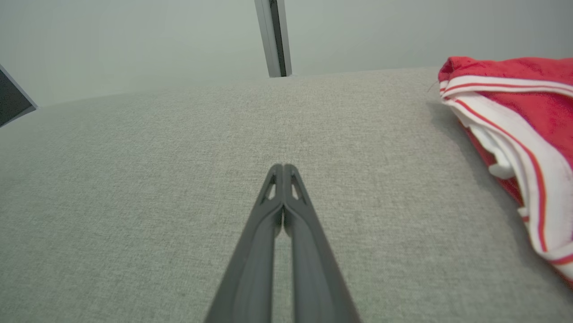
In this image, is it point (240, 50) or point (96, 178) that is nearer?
point (96, 178)

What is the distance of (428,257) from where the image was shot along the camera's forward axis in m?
0.12

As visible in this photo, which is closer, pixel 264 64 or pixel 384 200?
pixel 384 200

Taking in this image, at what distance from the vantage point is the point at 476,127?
0.538ft

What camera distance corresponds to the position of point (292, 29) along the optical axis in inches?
22.68

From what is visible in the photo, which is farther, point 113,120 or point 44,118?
point 44,118

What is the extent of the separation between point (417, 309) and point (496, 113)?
0.15m

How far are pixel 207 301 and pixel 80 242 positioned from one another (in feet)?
0.40

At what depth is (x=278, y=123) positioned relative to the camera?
0.24 meters

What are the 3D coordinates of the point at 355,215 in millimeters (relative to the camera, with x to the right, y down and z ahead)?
(48, 39, 149)

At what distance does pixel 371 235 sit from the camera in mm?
138

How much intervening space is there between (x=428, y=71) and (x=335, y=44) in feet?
1.09

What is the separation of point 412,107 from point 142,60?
0.76 metres

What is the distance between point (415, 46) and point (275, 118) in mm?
515

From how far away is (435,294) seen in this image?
112 millimetres

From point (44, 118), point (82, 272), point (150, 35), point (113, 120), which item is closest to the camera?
point (82, 272)

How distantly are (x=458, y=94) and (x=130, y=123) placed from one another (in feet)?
1.27

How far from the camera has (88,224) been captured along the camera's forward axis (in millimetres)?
176

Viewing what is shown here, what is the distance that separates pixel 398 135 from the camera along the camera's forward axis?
202 millimetres

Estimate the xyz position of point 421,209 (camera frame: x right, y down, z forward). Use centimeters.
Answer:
(9.2, 3.4, 14.6)

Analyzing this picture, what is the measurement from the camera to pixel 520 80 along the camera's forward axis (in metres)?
0.16

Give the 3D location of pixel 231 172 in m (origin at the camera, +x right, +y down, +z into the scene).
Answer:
(-0.047, 0.012, 0.196)

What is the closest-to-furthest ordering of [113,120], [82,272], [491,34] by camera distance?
1. [82,272]
2. [113,120]
3. [491,34]
